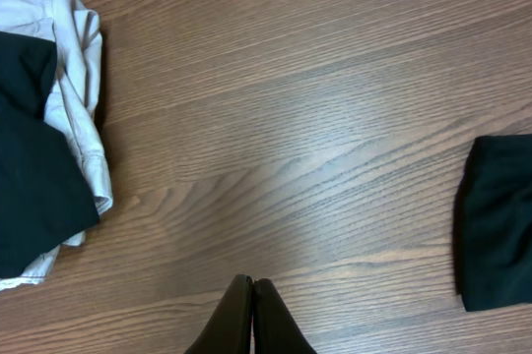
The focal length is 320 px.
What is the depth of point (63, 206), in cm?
25.3
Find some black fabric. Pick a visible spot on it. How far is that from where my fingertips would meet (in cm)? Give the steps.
Where the fingertips would meet: pixel (251, 290), depth ≈ 9.5 cm
Black fabric: pixel (16, 203), depth ≈ 24.3 cm
Forward = object depth - fingertip depth = 24.3 - 9.5 = 14.8 cm
Right of the fingertips ≈ -18.3 cm
Down from the fingertips ≈ -1.4 cm
Total distance = √(forward² + right² + down²) = √(14.8² + (-18.3)² + (-1.4)²) = 23.6 cm
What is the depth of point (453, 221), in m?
0.34
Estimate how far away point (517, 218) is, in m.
0.32
